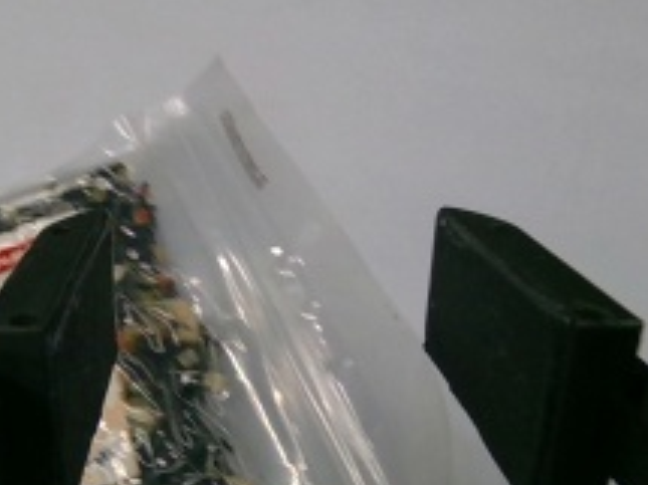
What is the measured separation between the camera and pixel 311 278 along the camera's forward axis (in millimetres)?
217

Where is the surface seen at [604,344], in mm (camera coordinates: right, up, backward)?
(28, -10, -73)

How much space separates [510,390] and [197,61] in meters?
0.26

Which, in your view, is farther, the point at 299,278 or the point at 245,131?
the point at 245,131

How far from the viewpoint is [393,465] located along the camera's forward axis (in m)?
0.18

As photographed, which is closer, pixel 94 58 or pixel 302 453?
pixel 302 453

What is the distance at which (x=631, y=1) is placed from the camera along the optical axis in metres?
0.32

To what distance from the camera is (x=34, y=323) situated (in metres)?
0.07

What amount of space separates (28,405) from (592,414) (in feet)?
0.20

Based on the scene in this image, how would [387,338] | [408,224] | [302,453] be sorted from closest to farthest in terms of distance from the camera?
[302,453]
[387,338]
[408,224]

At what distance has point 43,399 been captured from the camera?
0.217 ft

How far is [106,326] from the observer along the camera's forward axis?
0.09 metres

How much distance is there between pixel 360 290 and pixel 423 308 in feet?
0.07

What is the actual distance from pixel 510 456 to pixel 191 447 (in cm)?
9.9

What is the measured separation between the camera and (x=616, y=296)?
209 mm

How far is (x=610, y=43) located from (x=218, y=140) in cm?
17.2

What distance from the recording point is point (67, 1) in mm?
360

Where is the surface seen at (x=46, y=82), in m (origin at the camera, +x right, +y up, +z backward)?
(-0.137, 0.079, -0.304)

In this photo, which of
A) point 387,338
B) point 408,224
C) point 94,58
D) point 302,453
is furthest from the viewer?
point 94,58

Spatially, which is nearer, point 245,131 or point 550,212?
point 550,212

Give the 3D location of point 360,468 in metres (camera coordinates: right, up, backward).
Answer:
(0.008, -0.058, -0.176)

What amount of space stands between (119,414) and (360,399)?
66 mm

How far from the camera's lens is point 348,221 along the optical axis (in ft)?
0.77
